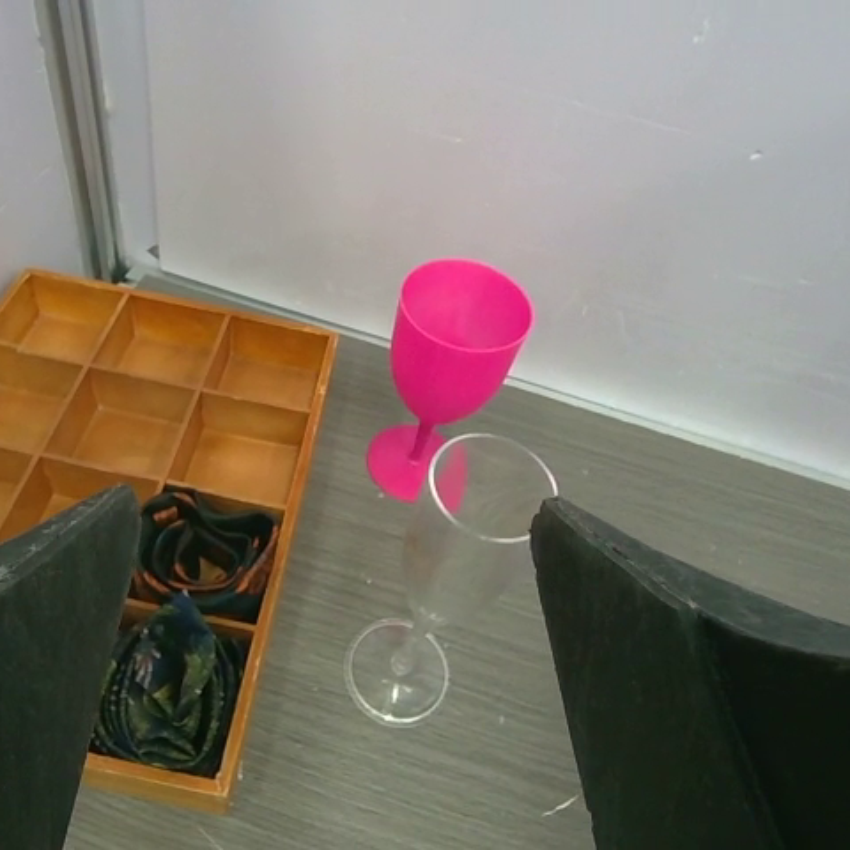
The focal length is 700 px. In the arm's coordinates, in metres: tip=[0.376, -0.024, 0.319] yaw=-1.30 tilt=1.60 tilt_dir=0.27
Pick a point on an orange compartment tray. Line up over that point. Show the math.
Orange compartment tray: at (114, 399)
Where the gripper would land: (256, 823)
Gap right in the image ≈ -0.134 m
Gap up in the image ≈ 0.278 m
Image right, in the arm's axes = (cos(yaw), sin(yaw)) = (cos(-1.30), sin(-1.30)) = (0.267, -0.964)
Image up, in the arm's axes = (-sin(yaw), cos(yaw)) = (0.964, 0.267)
Move = gap right · image right + gap up · image up = -0.134 · (0.267, -0.964) + 0.278 · (0.964, 0.267) = (0.232, 0.203) m
New position = tip + move = (0.376, -0.024) + (0.232, 0.203) = (0.608, 0.179) m
Distance to move = √(0.232² + 0.203²) = 0.308 m
Lined up before moving (within 0.02 m)? 0.308 ≥ 0.02, so no
